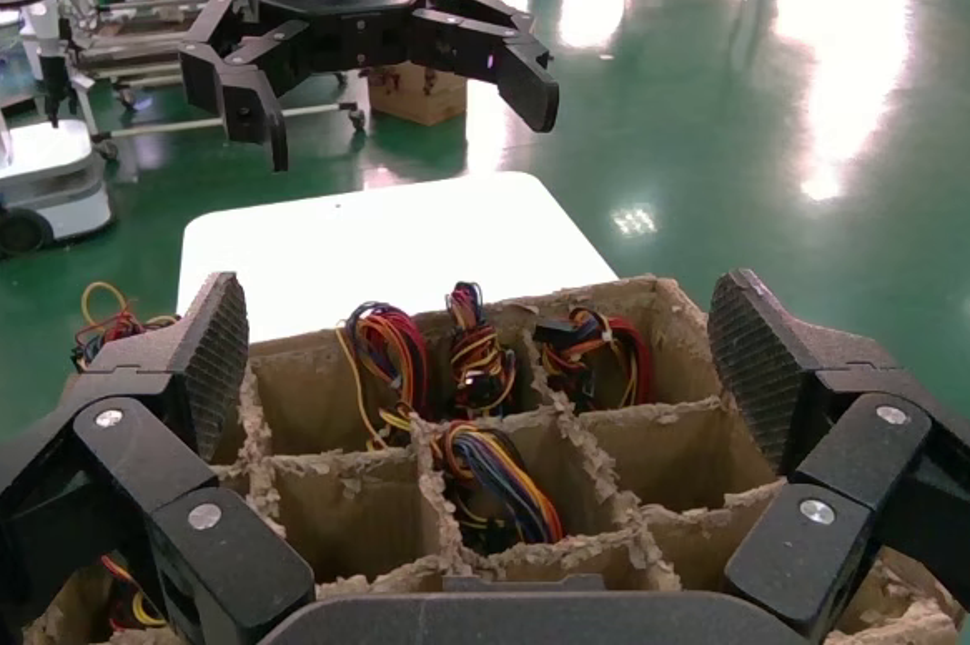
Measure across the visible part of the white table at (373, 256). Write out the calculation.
Real size ≈ 57.8 cm
Edge pixels: (179, 285), (577, 226)
Size in the image = √((577 - 179)² + (285 - 226)²) = 402 px
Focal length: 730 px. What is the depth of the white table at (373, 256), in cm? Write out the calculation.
Depth = focal length · real size / size in the image = 730 · 57.8 / 402 = 105.0 cm
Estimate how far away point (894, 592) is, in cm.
31.4
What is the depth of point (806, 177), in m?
2.645
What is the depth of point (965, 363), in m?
1.849
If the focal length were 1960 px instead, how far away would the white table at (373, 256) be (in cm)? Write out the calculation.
Depth = focal length · real size / size in the image = 1960 · 57.8 / 402 = 281.8 cm
